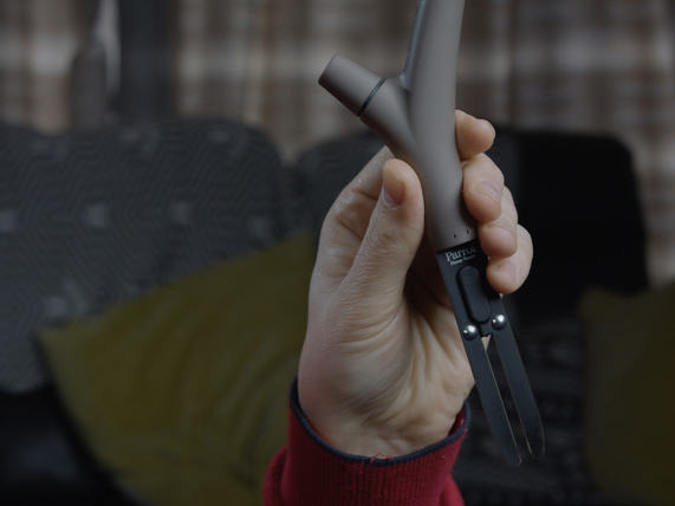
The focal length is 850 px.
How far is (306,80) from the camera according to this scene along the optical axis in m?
1.86

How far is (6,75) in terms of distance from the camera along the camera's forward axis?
71.7 inches

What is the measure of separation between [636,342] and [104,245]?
805 millimetres

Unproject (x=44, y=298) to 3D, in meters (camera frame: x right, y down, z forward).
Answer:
(-0.44, 0.07, 1.30)

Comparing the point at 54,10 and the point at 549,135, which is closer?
the point at 549,135

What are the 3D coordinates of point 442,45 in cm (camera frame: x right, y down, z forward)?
(4, -7, 29)

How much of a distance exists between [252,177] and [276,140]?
52 cm

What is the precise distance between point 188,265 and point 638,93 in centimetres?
101

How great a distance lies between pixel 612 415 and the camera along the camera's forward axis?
118 cm

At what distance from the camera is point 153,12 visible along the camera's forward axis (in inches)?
73.7

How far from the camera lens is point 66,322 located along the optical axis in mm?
1299

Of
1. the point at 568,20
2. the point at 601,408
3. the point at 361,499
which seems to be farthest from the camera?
the point at 568,20

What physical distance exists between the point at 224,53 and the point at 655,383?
1.15 metres

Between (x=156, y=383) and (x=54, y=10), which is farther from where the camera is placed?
(x=54, y=10)

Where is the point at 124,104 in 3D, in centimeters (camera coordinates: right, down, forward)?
(-47, -33, 190)

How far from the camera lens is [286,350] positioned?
0.75 metres

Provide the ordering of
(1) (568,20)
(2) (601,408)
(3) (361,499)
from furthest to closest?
(1) (568,20)
(2) (601,408)
(3) (361,499)

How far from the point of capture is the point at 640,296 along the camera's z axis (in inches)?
51.7

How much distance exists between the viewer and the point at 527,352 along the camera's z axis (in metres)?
1.23

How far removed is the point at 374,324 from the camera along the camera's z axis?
43cm

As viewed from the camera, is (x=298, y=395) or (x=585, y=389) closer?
(x=298, y=395)

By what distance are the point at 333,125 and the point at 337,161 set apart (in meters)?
1.08

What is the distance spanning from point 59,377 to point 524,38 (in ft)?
3.71
